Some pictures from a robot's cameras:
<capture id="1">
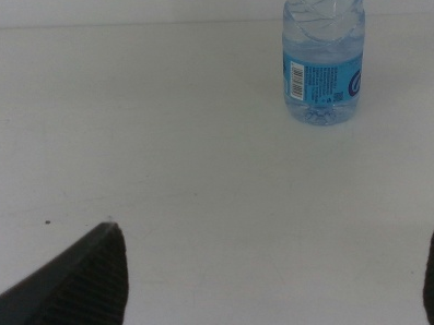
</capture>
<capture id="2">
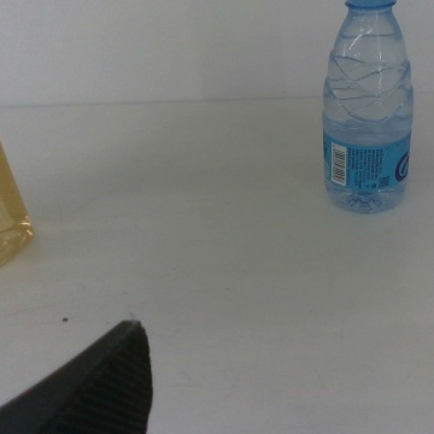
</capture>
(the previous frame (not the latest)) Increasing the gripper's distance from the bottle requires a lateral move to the left.
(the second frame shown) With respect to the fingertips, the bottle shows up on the right side of the frame.
